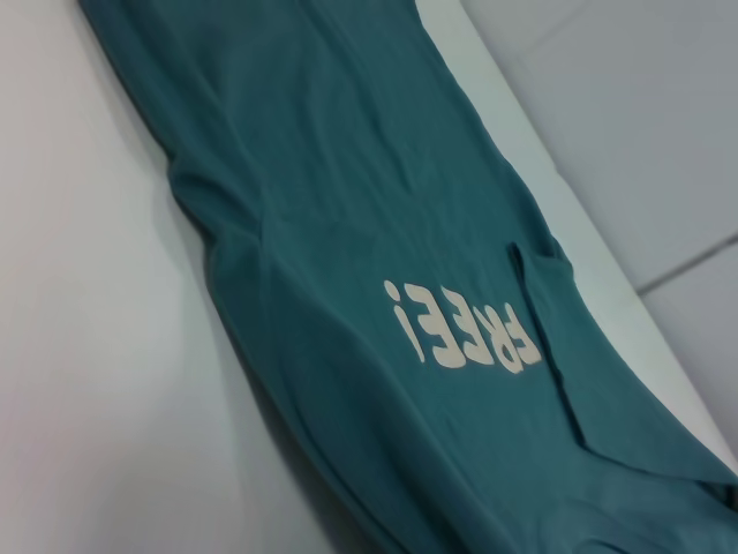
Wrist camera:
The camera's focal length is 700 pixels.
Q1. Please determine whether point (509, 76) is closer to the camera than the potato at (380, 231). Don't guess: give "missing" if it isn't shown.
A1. missing

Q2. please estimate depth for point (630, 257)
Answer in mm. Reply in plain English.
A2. Point (630, 257) sits 906 millimeters from the camera.

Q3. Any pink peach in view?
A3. no

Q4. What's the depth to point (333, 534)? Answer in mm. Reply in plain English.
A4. By my estimate, point (333, 534) is 248 millimeters from the camera.

